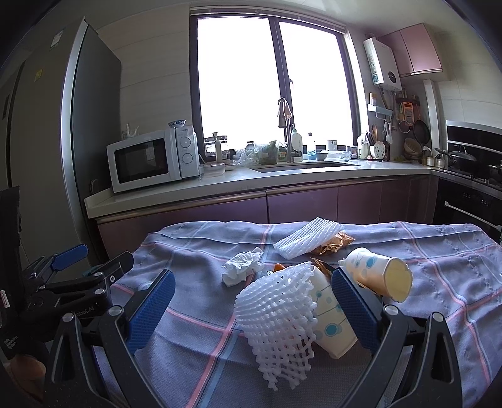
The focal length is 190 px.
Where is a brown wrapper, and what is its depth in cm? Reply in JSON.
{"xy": [333, 245], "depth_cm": 31.4}
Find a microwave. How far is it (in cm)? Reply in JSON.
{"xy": [151, 160], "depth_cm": 75.0}
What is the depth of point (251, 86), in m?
1.18
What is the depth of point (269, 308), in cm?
14.8
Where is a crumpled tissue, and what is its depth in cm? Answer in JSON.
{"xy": [242, 266], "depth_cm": 25.8}
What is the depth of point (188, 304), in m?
0.23
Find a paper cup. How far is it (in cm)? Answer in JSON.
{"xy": [333, 323], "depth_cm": 13.7}
